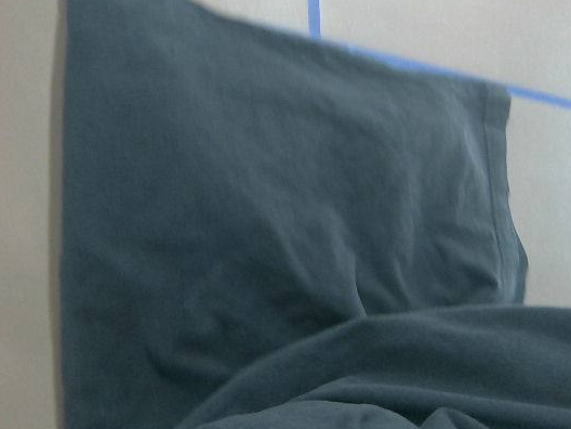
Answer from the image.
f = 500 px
So how far is the surface at (36, 386) from the surface at (516, 107)?
A. 16 centimeters
B. 9 centimeters
C. 26 centimeters
D. 45 centimeters
D
Of the surface at (509, 255) and the surface at (41, 180), which lies nearer to the camera?
A. the surface at (41, 180)
B. the surface at (509, 255)
A
At what distance from the camera does the surface at (555, 282) appear?
A. 45 centimeters
B. 25 centimeters
C. 14 centimeters
D. 79 centimeters
A
Distance, the surface at (129, 304) to the surface at (555, 282)?
A. 75 centimeters
B. 18 centimeters
C. 37 centimeters
C
Which is the more distant of the surface at (36, 386) and the surface at (516, 107)?
A. the surface at (516, 107)
B. the surface at (36, 386)
A
In this image, is the surface at (125, 376) over 51 centimeters away from the camera?
A. No
B. Yes
A
